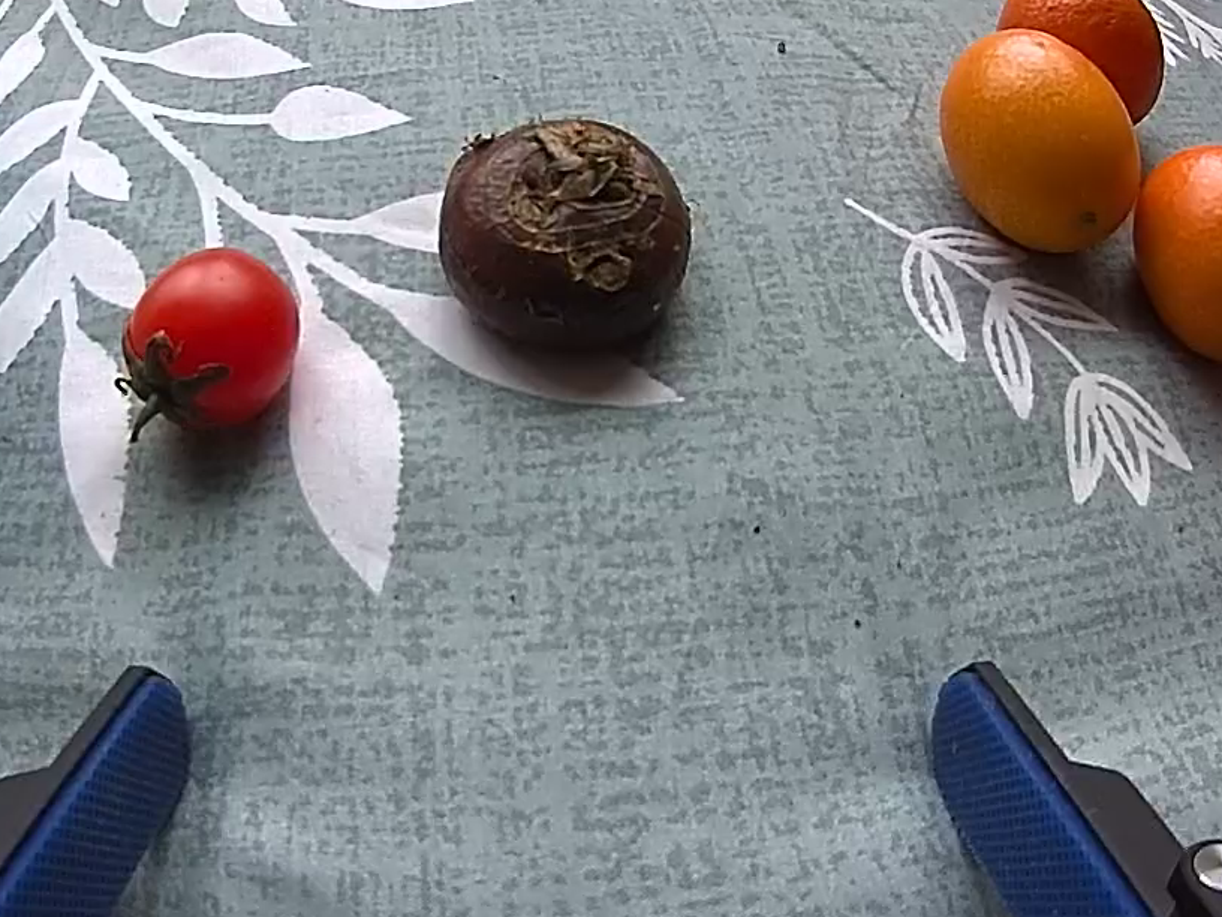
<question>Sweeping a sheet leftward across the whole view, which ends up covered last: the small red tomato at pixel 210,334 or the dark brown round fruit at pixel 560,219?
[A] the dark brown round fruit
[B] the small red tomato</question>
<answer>B</answer>
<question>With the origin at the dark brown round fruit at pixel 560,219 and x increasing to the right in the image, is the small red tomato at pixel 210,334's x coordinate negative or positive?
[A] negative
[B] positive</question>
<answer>A</answer>
